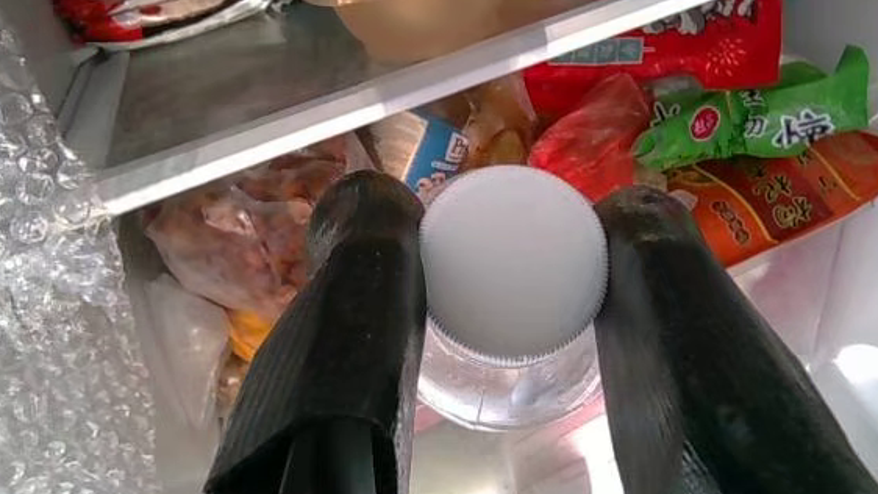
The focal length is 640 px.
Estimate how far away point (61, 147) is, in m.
0.181
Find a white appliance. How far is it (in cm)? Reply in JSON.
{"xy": [841, 289], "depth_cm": 63.1}
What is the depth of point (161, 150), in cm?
35.3
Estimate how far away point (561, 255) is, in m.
0.089
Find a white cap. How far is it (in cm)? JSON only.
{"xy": [511, 241], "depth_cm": 9.0}
